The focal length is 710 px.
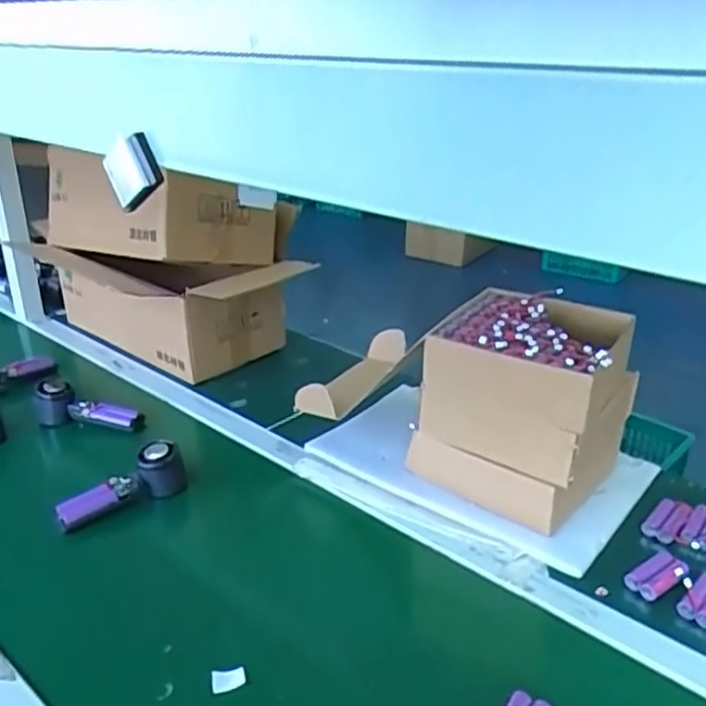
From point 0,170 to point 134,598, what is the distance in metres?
0.861

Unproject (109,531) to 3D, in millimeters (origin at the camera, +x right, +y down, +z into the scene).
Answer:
(-410, 300, 1190)

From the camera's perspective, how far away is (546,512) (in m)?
0.804

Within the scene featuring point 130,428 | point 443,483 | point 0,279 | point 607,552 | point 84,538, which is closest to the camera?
point 607,552

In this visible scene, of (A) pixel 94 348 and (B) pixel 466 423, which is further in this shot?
(A) pixel 94 348

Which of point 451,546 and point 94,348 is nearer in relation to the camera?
point 451,546

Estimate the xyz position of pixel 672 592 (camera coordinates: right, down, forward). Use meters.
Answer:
(0.335, 0.251, 0.741)

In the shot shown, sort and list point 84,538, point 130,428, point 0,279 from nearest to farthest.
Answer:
point 130,428
point 84,538
point 0,279

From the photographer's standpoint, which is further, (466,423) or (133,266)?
(133,266)

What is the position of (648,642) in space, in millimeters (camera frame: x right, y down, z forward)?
(292, 287, 700)

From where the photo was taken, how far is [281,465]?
0.957 m

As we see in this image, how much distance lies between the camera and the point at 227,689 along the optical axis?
25.65 inches

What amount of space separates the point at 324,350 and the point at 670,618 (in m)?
0.726

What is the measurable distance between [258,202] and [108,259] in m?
0.299

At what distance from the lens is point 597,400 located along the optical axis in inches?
29.97

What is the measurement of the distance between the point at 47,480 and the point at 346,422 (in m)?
0.478

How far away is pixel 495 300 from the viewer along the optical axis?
92.3 cm

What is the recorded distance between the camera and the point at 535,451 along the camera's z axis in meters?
0.801

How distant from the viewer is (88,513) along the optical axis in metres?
0.880

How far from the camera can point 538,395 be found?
0.770 meters

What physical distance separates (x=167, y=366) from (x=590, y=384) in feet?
2.367

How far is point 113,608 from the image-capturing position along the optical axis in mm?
1217

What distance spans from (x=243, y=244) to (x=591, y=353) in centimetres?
63.2
